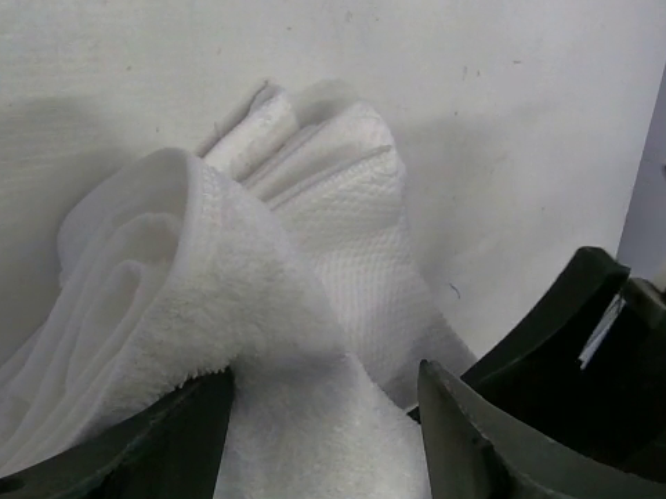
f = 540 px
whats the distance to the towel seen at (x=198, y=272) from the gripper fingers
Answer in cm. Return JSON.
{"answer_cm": 5.0}
